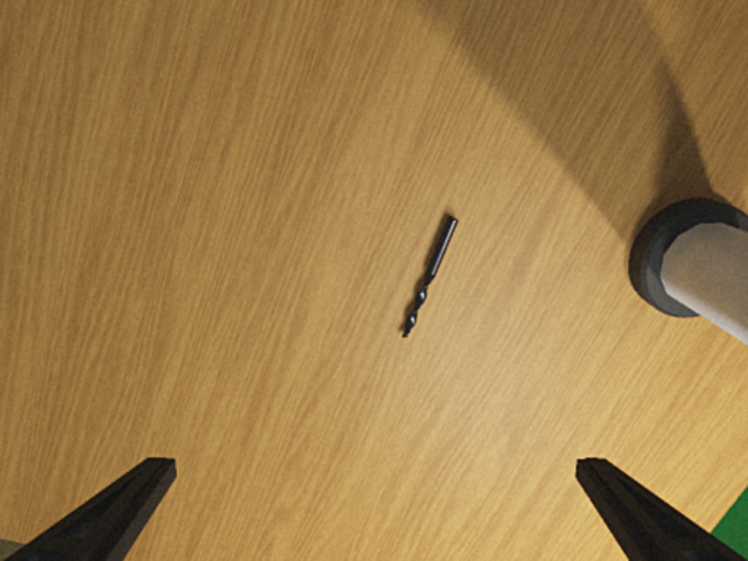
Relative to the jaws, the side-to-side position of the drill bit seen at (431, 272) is 4.1cm to the right.
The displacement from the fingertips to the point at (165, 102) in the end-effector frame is 13.4cm to the left, 10.4cm up and 24.6cm forward.
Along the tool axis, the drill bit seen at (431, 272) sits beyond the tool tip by 27.0cm.
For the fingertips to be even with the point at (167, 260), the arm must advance 26.1cm.
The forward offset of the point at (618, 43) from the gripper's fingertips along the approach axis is 26.5cm.
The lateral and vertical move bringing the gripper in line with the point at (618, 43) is 15.9cm to the right and 14.3cm up.
